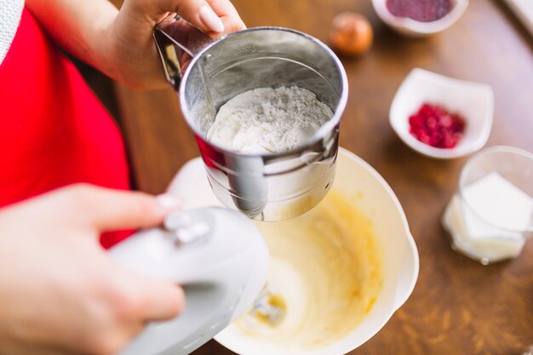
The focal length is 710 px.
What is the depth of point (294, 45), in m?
0.501
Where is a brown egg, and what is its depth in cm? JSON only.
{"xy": [351, 34], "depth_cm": 74.3}
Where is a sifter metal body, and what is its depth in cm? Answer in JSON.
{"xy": [244, 73], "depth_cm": 52.6}
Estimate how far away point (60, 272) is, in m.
0.411
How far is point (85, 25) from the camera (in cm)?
61.5
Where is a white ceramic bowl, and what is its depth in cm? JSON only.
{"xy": [453, 101], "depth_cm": 71.4}
